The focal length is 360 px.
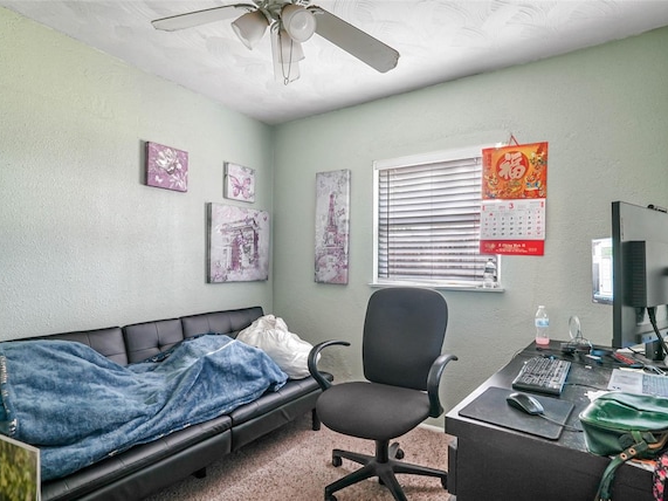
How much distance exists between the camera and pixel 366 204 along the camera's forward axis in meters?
3.06

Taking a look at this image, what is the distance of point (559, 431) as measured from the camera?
986mm

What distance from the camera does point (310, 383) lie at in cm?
260

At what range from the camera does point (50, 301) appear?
2.19 meters

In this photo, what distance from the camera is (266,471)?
2143 mm

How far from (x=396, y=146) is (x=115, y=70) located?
6.69ft

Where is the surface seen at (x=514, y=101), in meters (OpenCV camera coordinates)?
(1.22, -1.01, 2.43)

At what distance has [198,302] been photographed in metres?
3.00

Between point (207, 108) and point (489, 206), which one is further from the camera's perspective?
point (207, 108)

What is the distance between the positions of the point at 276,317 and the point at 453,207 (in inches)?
70.1

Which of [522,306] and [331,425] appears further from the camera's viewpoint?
[522,306]

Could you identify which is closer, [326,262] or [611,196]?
[611,196]

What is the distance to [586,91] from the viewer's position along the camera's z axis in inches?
86.7

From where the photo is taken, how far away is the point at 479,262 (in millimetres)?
2613

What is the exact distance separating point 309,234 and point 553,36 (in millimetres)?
2273

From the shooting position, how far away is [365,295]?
120 inches

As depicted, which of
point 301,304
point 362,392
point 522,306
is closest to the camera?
point 362,392

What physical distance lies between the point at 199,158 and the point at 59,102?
0.96 m

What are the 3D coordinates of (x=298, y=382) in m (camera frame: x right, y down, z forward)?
(-0.25, 0.93, 2.58)

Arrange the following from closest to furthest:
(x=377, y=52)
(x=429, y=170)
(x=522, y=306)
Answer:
1. (x=377, y=52)
2. (x=522, y=306)
3. (x=429, y=170)

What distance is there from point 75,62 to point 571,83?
121 inches

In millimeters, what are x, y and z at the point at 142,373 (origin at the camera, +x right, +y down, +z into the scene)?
(-1145, 738, 2209)

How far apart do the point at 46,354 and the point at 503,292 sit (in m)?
2.66
